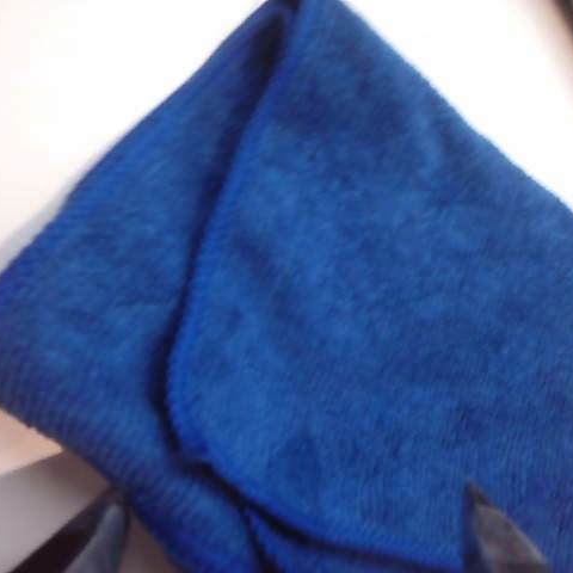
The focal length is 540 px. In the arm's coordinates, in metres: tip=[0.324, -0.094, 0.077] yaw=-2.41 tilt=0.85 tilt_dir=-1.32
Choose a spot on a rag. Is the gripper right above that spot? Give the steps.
Rag: at (359, 310)
Spot straight below the gripper: (241, 483)
Gap right in the image ≈ 0.033 m
Gap up in the image ≈ 0.043 m
Image right, in the arm's axes = (cos(yaw), sin(yaw)) = (cos(-2.41), sin(-2.41)) = (-0.744, -0.668)
Image up, in the arm's axes = (-sin(yaw), cos(yaw)) = (0.668, -0.744)
Move = gap right × image right + gap up × image up = 0.033 × (-0.744, -0.668) + 0.043 × (0.668, -0.744) = (0.004, -0.054) m
New position = tip + move = (0.324, -0.094) + (0.004, -0.054) = (0.328, -0.148) m
Length of the move = √(0.004² + (-0.054)²) = 0.054 m
Lined up (within 0.02 m)? 0.054 ≥ 0.02, so no
